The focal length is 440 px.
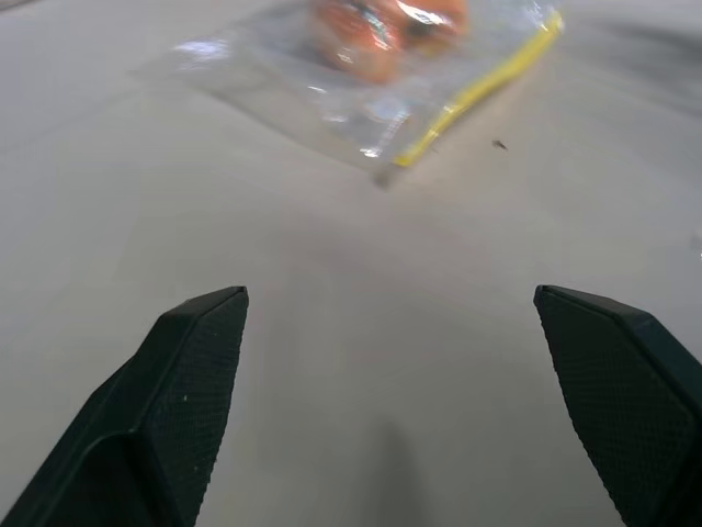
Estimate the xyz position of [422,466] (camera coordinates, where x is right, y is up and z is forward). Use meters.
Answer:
(0.019, -0.054, 0.119)

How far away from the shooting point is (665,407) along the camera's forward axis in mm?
62

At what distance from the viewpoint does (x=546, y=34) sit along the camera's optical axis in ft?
0.98

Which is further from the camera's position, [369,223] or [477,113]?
[477,113]

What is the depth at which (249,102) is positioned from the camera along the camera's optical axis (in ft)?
0.76

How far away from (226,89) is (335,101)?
0.06 meters

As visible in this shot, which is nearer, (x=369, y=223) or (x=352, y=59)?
(x=369, y=223)

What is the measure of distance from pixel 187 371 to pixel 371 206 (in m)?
0.13

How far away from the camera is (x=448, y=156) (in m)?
0.21

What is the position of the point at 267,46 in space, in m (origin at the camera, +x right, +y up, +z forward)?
(-0.053, 0.139, 0.270)

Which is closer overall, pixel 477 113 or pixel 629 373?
pixel 629 373

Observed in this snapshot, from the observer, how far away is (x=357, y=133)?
0.22 meters

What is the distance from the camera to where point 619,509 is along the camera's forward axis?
0.07 metres

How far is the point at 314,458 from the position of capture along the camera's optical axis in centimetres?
11.4

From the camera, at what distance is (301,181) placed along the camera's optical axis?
197mm

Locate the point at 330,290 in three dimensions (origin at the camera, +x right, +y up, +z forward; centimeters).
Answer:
(-0.8, -0.8, 15.4)

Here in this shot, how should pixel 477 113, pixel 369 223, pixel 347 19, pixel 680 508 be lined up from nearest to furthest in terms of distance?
pixel 680 508
pixel 369 223
pixel 477 113
pixel 347 19

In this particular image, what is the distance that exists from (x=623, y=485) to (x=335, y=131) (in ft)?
0.63

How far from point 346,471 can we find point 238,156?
150 millimetres

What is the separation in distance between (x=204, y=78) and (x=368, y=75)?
0.09 metres

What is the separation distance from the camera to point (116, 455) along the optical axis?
0.185 feet

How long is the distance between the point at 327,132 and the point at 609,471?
7.45 inches

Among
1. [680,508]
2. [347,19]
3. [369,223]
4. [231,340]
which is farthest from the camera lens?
[347,19]
